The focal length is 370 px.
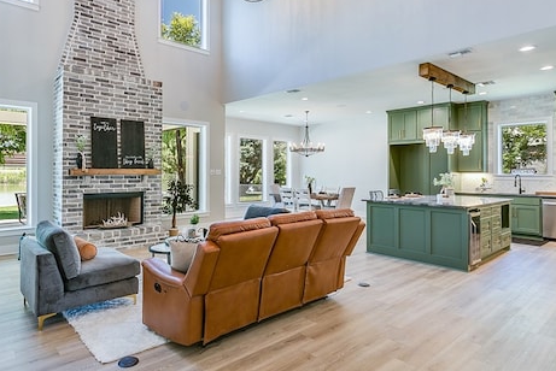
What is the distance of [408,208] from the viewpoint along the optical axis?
248 inches

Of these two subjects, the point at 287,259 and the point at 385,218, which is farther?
the point at 385,218

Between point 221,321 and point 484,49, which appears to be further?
point 484,49

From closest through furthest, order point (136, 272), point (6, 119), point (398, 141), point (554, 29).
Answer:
point (136, 272) < point (554, 29) < point (6, 119) < point (398, 141)

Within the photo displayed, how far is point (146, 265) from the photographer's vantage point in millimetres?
3236

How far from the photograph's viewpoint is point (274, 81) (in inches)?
299

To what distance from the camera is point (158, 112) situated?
281 inches

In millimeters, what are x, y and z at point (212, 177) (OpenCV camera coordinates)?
(-1595, -199, 8916)

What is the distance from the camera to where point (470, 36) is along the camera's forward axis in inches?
200

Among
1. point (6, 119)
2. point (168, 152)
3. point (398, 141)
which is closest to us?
point (6, 119)

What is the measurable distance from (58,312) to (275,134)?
10.0m

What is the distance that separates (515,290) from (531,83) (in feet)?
14.9

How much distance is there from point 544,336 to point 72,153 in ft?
21.4

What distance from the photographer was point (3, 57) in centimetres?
559

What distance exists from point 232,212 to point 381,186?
4.53 metres

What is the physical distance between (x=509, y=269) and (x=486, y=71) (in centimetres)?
320

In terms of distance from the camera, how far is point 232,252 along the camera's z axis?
114 inches

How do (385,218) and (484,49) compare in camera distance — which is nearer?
(484,49)

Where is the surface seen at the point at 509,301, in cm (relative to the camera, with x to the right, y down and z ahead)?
(253, 127, 450)

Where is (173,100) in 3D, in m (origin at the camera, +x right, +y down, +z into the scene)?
(-2.34, -1.90, 8.02)

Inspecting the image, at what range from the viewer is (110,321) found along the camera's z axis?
3451 mm

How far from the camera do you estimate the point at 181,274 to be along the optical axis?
119 inches

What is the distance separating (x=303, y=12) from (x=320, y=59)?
3.41 feet
